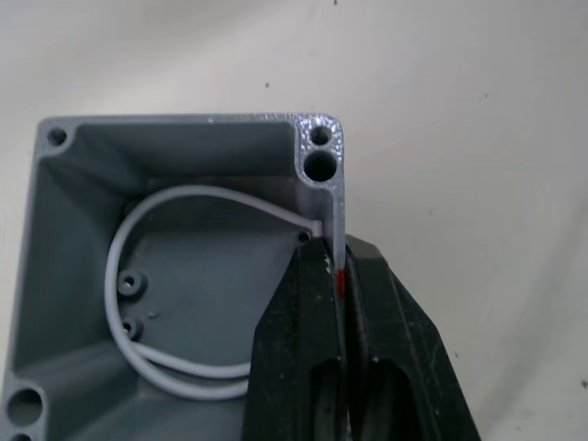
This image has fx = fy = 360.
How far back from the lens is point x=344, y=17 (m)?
Point x=344, y=17 sits about 0.131 metres away.
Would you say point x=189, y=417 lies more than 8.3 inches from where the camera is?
no
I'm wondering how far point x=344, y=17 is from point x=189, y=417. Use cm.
Looks like 14.1 centimetres.
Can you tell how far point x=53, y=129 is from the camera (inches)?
Somewhere near 3.1 inches.
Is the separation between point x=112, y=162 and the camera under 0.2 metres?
yes
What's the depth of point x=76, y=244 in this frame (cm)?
9.3 centimetres, roughly.
